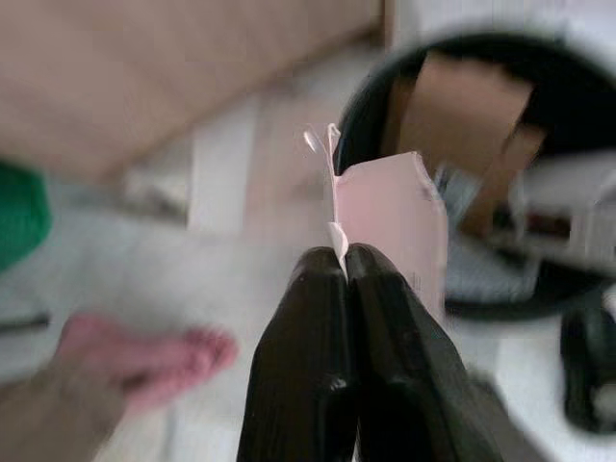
How far is the spot at pixel column 187, row 243 from me, looking through this camera? Report lengths in centimeters.

71.7 centimeters.

How far is the spot at pixel column 77, row 33 from me, looking through this camera? Report lengths in centimeters.

39.1 centimeters.

How far is the spot at pixel column 170, row 429 from me, looking through this camera? Report lengths in centimeters.

66.9 centimeters.

